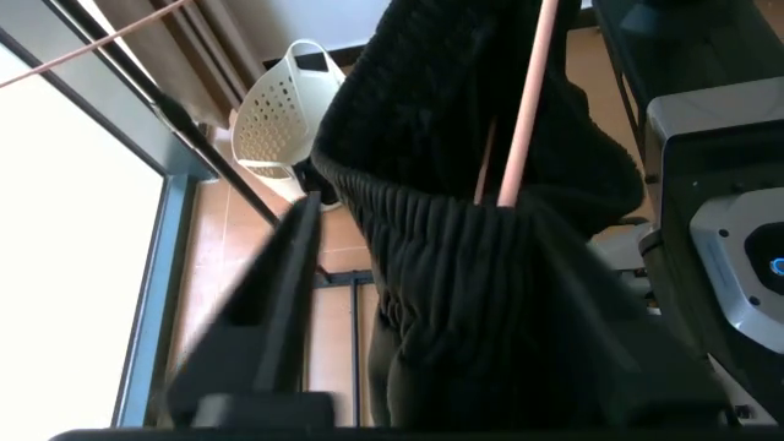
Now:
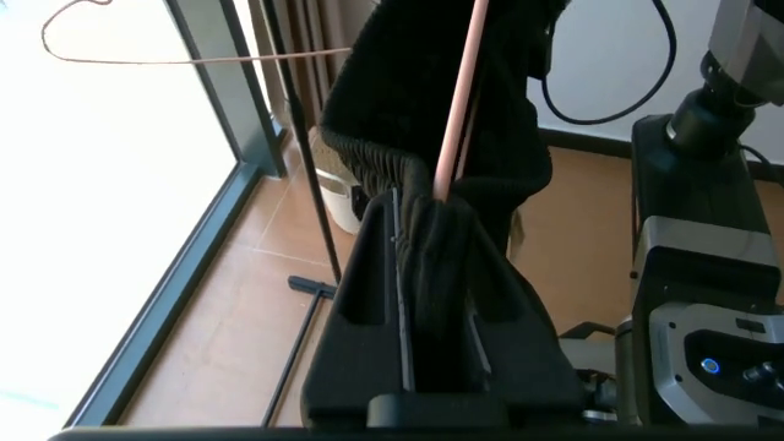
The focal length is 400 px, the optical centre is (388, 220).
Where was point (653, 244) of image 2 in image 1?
[668, 135]
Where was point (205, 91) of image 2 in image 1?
[88, 114]
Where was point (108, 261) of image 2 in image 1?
[62, 340]
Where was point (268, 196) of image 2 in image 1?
[213, 202]
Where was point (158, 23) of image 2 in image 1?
out of view
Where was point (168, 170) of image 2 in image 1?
[86, 218]
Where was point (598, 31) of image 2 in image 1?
out of view
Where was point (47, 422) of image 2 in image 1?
out of view
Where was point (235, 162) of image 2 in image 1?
[162, 179]
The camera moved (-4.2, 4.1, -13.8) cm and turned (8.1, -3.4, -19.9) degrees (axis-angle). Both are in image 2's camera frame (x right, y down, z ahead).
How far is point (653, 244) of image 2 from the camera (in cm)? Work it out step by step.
In image 1: (668, 135)
Lens distortion: small
Without the rotation = (668, 135) rotated by (-8.1, 3.4, 19.9) degrees = (707, 297)
Shift in x = 707 - 653 = 54 px
Pixels from centre = 707 - 388 = 319 px
Depth = (focal length × move right - pixels from centre × move ahead) / shift = (400 × (-4.2) - 319 × (-13.8)) / 54 = (-1680 - (-4402.2)) / 54 = 2722.2 / 54 = 50.4 cm
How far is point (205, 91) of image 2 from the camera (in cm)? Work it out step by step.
In image 1: (88, 114)
Lens distortion: small
Without the rotation = (88, 114) rotated by (-8.1, 3.4, 19.9) degrees = (174, 91)
Shift in x = 174 - 205 = -31 px
Pixels from centre = 174 - 388 = -214 px
Depth = (focal length × move right - pixels from centre × move ahead) / shift = (400 × (-4.2) - (-214) × (-13.8)) / (-31) = (-1680 - 2953.2) / (-31) = -4633.2 / (-31) = 149.5 cm
